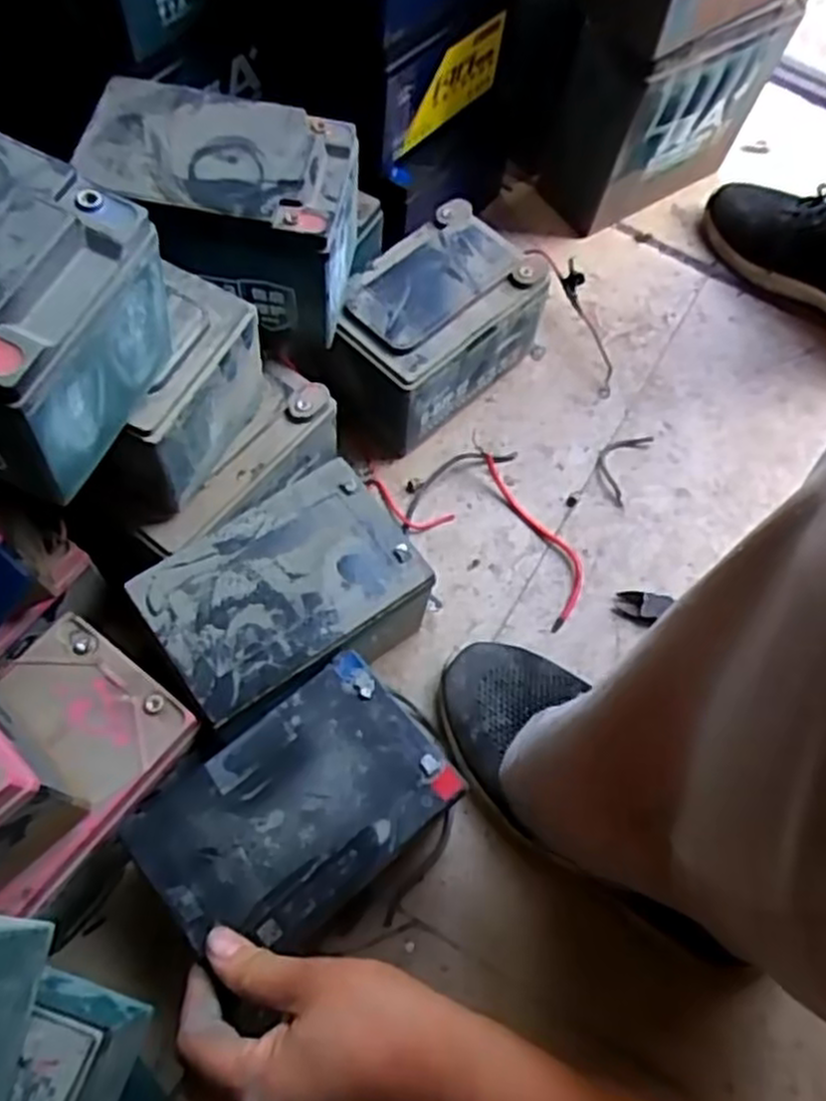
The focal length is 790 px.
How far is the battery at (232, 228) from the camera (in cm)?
49.5
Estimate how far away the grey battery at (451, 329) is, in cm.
59.4
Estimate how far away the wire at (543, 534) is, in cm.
57.8
